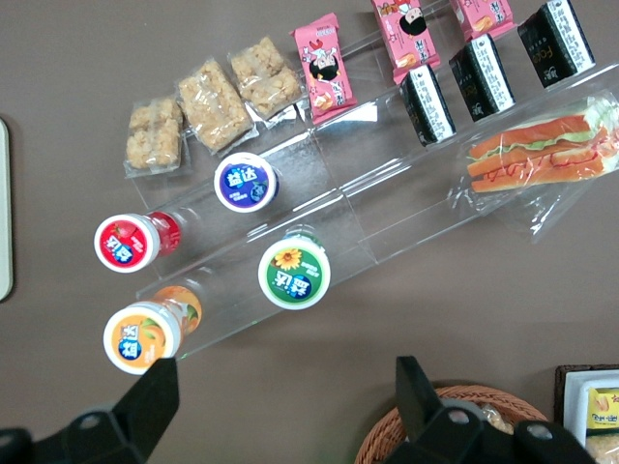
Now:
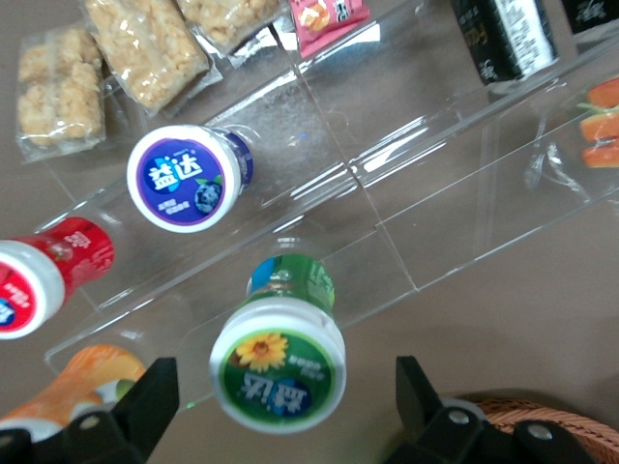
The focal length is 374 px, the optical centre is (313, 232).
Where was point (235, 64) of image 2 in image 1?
[268, 126]
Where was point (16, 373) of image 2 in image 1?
[73, 343]
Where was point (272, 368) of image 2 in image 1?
[292, 268]
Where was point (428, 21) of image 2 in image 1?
[394, 109]
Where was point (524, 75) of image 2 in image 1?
[438, 140]
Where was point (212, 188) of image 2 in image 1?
[261, 187]
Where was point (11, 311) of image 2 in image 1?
[130, 254]
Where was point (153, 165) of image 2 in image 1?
[230, 172]
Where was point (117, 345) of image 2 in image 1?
[185, 287]
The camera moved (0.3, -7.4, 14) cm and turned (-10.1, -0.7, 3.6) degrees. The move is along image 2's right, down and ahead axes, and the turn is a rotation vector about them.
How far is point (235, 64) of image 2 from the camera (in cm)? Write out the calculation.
In image 1: (268, 126)
Lens distortion: small
Corrected for the turn = (268, 126) rotated by (10.1, 0.7, -3.6) degrees = (261, 54)
Disparity in x = 261 − 235 = 26 px
Pixels from centre = 261 − 313 = -52 px
Depth = (focal length × move right − pixels from centre × move ahead) ÷ disparity = (374 × 0.3 − (-52) × 14) ÷ 26 = (112.2 − (-728)) ÷ 26 = 840.2 ÷ 26 = 32.3 cm
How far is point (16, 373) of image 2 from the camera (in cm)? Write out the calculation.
In image 1: (73, 343)
Lens distortion: small
Corrected for the turn = (73, 343) rotated by (10.1, 0.7, -3.6) degrees = (93, 287)
Disparity in y = 287 − 373 = -86 px
Pixels from centre = 287 − 232 = 55 px
Depth = (focal length × move down − pixels from centre × move ahead) ÷ disparity = (374 × (-7.4) − 55 × 14) ÷ (-86) = (-2767.6 − 770) ÷ (-86) = -3537.6 ÷ (-86) = 41.1 cm
